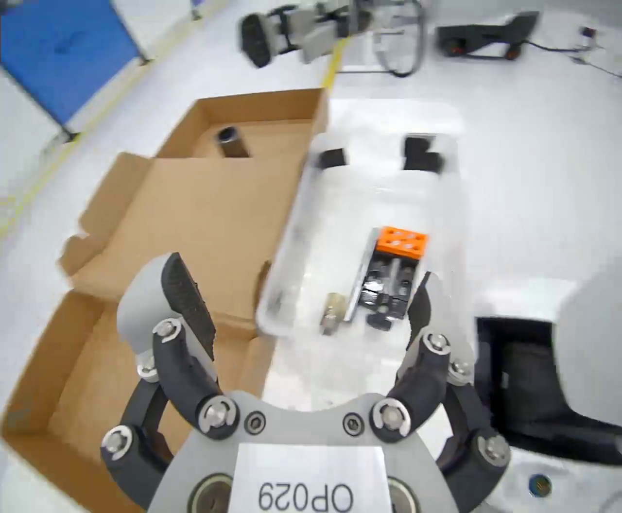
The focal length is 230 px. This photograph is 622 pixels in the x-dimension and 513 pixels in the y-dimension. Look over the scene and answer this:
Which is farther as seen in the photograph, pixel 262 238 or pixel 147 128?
pixel 147 128

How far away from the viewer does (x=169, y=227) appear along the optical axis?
372 millimetres

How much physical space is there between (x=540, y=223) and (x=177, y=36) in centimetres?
465.9

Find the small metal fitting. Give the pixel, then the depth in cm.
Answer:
[331, 312], 31.1 cm

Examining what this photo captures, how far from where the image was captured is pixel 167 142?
48.0 centimetres

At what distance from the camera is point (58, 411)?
313 millimetres

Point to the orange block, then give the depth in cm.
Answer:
(403, 241), 29.7 cm

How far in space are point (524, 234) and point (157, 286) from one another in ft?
4.766

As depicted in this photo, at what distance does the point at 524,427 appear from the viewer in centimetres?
46.4

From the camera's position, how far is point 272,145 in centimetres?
50.5

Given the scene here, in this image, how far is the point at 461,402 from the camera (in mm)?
74

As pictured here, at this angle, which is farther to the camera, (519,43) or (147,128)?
(147,128)

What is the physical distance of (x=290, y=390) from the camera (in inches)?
11.10

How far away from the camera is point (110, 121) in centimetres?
219.3

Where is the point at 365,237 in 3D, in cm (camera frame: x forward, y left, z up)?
(36.2, -10.2, 3.6)

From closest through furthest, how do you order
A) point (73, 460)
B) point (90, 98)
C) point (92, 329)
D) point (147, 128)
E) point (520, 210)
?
point (73, 460) → point (92, 329) → point (520, 210) → point (147, 128) → point (90, 98)

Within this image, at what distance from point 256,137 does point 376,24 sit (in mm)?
324

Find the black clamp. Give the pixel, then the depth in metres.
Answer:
(386, 292), 0.306 metres

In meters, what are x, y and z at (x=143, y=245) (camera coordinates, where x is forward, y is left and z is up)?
(0.367, 0.251, 0.025)

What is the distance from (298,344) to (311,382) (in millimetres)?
48
